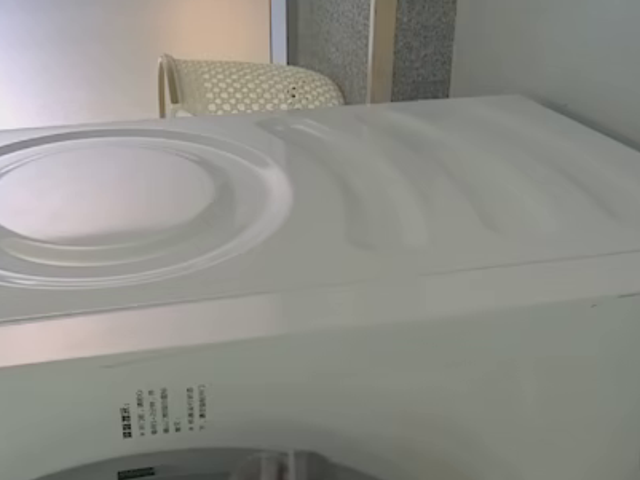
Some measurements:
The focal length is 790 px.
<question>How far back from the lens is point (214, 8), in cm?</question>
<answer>136.2 cm</answer>
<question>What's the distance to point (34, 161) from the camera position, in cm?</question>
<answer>62.2 cm</answer>
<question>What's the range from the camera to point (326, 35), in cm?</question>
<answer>121.2 cm</answer>
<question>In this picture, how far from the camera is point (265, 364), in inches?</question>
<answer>16.8 in</answer>
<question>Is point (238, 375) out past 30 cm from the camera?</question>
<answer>yes</answer>
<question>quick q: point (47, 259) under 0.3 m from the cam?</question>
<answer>no</answer>
